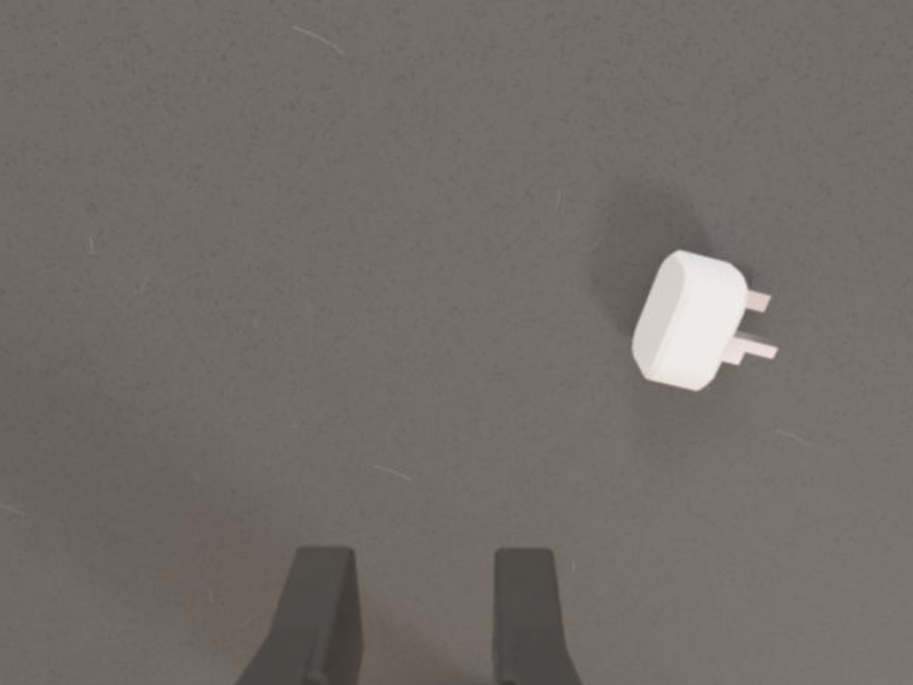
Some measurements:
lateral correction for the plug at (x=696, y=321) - Right: 7.9 centimeters
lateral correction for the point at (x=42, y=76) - Left: 13.3 centimeters
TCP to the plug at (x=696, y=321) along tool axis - 14.2 centimeters
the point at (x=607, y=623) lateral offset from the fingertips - Right: 6.8 centimeters
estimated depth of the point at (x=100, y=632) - 33.0 centimeters
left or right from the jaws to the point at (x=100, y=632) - Left
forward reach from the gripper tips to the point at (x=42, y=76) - 17.0 centimeters
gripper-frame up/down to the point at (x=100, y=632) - Down: 19.2 centimeters
